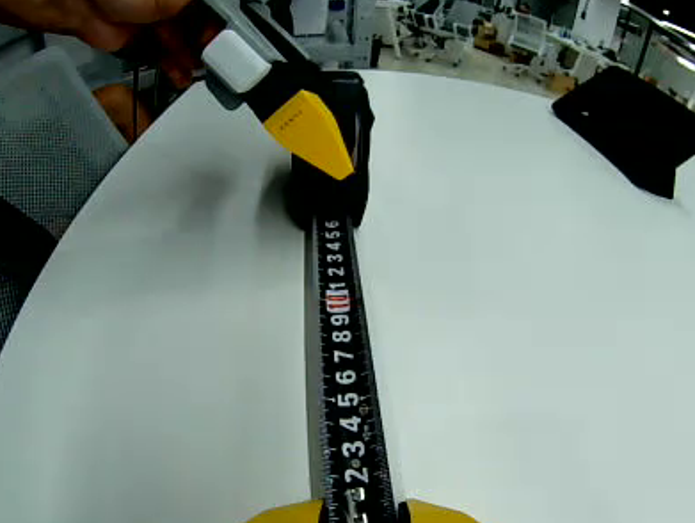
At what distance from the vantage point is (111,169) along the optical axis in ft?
1.08

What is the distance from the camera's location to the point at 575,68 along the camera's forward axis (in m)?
3.28

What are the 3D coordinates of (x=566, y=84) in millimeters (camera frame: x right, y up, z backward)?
(2318, 2035, -3296)

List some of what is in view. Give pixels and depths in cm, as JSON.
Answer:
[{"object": "blade", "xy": [345, 399], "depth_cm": 12.7}]

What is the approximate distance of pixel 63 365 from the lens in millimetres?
152

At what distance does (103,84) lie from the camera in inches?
34.82

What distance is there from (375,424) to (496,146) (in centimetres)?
31.6

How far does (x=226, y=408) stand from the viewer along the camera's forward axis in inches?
5.70

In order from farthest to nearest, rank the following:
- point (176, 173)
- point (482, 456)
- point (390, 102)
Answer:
point (390, 102) → point (176, 173) → point (482, 456)

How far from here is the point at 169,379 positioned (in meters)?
0.15

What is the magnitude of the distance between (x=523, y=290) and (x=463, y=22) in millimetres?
4809

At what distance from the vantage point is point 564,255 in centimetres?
23.0

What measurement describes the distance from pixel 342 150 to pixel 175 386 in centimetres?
14.2

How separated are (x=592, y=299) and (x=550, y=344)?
58 mm

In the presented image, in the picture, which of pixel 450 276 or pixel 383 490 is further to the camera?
pixel 450 276

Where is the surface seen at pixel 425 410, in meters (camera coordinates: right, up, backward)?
(0.033, -0.062, -0.148)

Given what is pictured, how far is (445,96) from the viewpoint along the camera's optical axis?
456 millimetres

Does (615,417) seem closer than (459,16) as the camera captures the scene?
Yes
